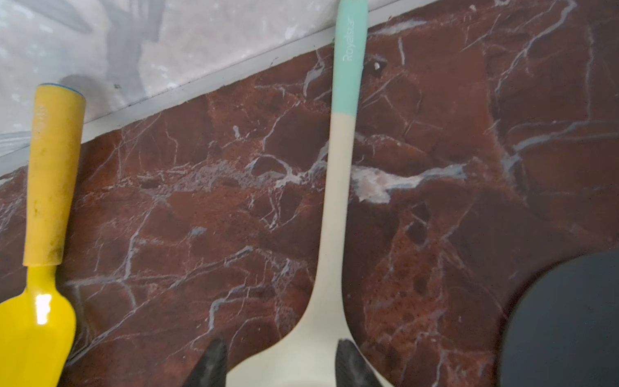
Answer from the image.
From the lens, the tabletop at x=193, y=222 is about 6.3 inches away.
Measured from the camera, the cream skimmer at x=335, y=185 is 6.0 inches away.
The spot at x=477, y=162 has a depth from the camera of 6.8 inches.
